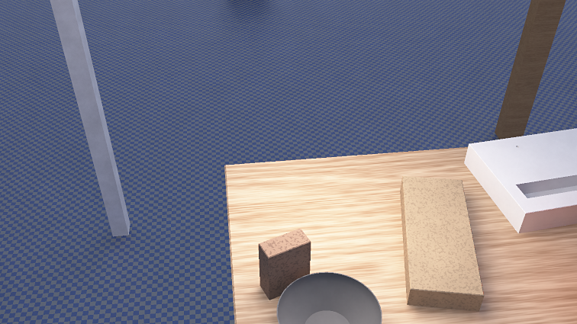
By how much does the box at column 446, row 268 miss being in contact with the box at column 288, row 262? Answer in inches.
4.1
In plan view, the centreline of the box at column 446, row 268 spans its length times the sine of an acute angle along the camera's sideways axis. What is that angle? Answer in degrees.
6
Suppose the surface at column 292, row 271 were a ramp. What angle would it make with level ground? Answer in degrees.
90
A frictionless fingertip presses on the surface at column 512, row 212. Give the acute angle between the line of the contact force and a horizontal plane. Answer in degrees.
0
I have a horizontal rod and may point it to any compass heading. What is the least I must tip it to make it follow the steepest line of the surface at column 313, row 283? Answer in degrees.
53
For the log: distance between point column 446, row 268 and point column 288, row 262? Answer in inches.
6.6
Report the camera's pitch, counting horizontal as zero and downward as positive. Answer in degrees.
38
